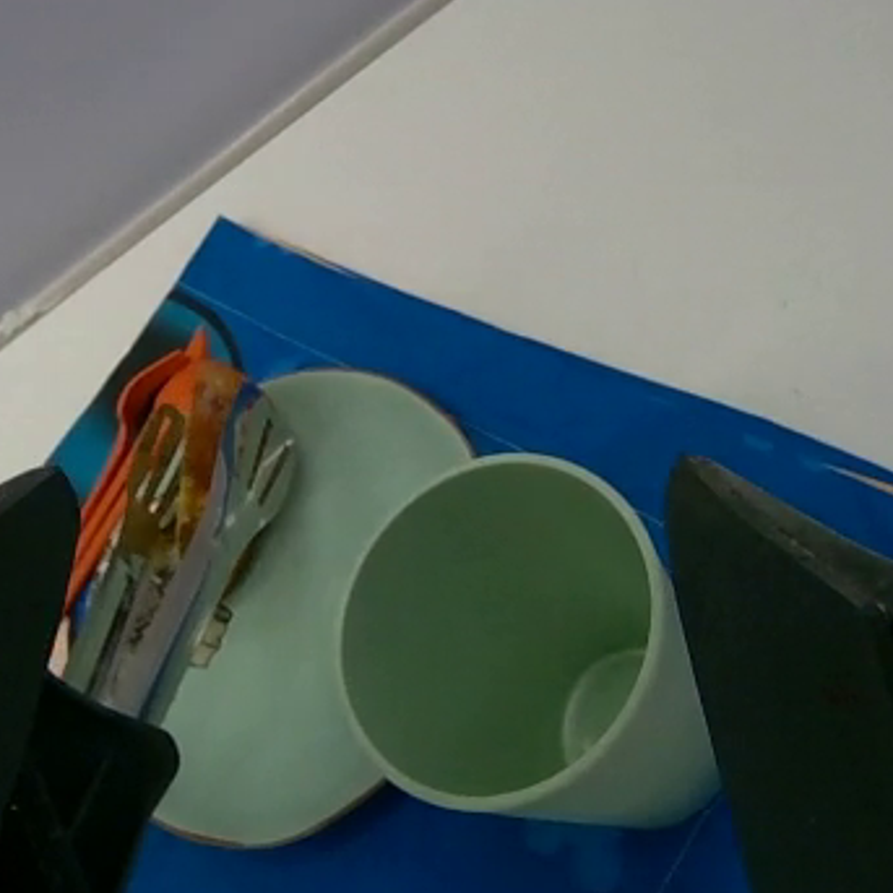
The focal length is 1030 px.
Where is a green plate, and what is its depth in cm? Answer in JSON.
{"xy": [274, 766], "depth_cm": 38.7}
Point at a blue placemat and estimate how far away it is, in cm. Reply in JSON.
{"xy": [407, 886], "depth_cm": 34.9}
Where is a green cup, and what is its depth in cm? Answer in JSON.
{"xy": [516, 675], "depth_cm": 32.6}
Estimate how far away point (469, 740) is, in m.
0.293
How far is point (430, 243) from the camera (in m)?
0.496
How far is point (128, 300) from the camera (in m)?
0.590
